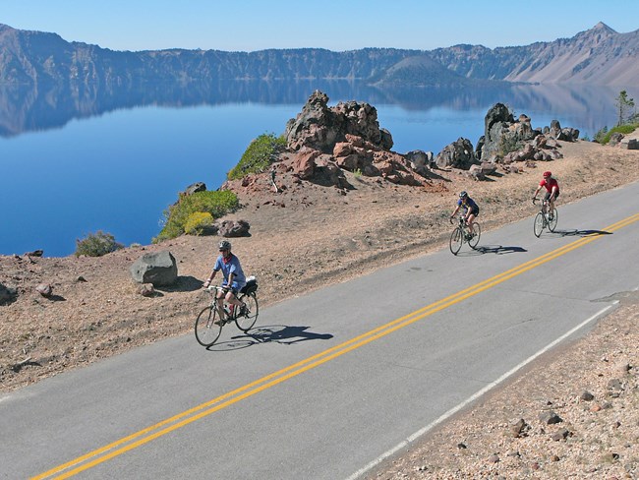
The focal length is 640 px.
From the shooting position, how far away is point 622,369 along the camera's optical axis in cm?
1135

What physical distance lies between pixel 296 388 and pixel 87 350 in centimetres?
466

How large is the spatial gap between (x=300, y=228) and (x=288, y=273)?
19.3ft

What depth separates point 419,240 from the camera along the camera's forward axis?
22.0 meters

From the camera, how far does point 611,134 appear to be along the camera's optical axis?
5991 cm

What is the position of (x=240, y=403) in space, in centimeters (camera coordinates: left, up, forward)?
(129, -266, 1049)

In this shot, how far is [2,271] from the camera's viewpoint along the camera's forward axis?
16750mm

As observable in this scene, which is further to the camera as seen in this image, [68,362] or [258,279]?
[258,279]

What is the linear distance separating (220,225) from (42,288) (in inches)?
312

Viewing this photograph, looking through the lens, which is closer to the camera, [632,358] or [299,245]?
[632,358]

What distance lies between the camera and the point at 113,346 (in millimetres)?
13172

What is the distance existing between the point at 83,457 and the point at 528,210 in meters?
22.4

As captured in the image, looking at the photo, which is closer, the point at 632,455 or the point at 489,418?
the point at 632,455

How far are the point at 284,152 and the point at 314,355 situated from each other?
2157 centimetres

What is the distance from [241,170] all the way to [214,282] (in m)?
14.6

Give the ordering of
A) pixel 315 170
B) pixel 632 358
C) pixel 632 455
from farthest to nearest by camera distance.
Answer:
pixel 315 170 → pixel 632 358 → pixel 632 455

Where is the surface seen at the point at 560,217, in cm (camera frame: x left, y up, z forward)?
(-965, 88, 2578)

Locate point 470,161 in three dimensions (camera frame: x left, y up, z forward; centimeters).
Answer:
(-948, 491, 4050)

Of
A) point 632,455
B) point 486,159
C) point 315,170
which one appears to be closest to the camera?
point 632,455

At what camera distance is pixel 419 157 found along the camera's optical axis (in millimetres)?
34812

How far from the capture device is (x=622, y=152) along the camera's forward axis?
145 feet

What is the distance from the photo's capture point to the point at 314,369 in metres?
11.8

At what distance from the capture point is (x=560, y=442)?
901 centimetres
